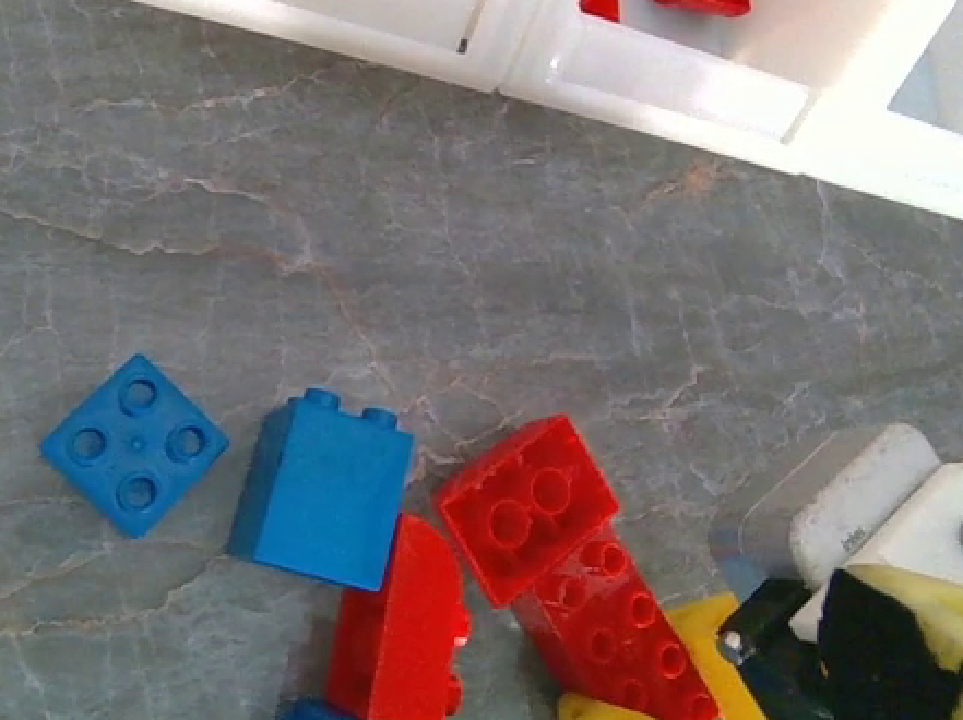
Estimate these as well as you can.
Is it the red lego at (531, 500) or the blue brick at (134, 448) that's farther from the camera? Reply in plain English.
It would be the red lego.
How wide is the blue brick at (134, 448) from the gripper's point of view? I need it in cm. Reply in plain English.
I'd say 3 centimetres.
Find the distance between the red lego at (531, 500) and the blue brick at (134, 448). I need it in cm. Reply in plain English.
Looks like 11 centimetres.
